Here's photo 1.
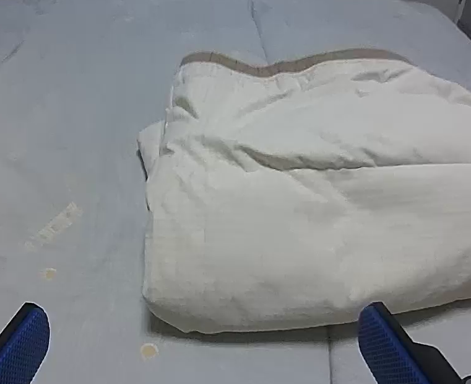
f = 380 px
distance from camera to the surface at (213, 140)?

297 millimeters.

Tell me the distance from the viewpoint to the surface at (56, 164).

416 millimeters.

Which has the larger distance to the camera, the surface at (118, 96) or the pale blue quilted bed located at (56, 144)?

The surface at (118, 96).

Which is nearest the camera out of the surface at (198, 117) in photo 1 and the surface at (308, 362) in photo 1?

The surface at (308, 362) in photo 1.

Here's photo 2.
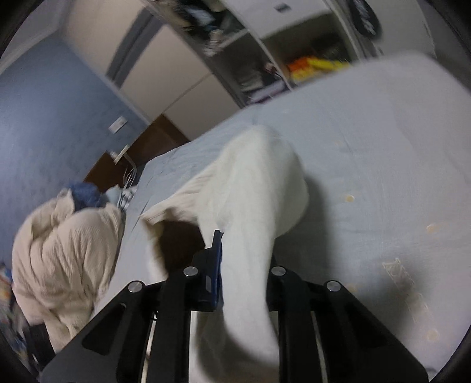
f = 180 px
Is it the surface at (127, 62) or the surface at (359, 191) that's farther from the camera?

The surface at (127, 62).

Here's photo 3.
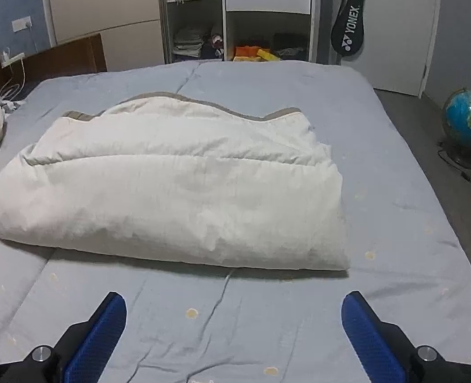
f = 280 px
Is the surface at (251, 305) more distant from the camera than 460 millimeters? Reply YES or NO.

NO.

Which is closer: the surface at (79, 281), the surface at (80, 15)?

The surface at (79, 281).

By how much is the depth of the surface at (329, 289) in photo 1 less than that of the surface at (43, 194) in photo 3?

71 millimeters.

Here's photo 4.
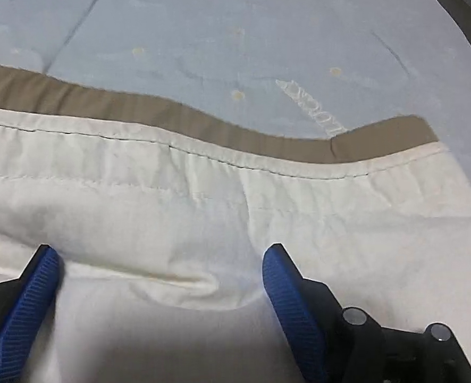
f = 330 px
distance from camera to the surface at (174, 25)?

343 millimeters.

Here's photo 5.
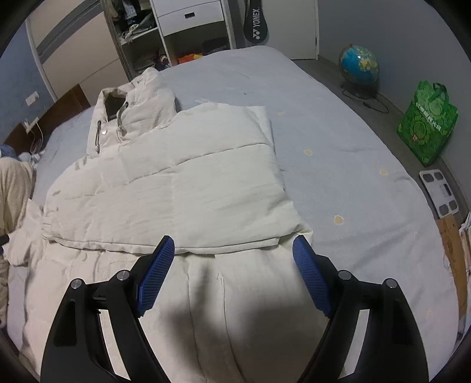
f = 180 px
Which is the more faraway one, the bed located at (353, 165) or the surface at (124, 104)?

The surface at (124, 104).

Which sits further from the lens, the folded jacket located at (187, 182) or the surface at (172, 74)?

The surface at (172, 74).

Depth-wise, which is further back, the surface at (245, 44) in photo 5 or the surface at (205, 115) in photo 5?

The surface at (245, 44) in photo 5.

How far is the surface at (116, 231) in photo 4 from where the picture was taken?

120 millimeters.

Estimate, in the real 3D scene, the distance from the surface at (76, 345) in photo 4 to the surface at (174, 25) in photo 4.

351 millimeters.

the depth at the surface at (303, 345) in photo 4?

87 millimeters.

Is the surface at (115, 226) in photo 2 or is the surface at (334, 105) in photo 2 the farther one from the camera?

The surface at (115, 226) in photo 2.

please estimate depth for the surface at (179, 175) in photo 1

281 millimeters.

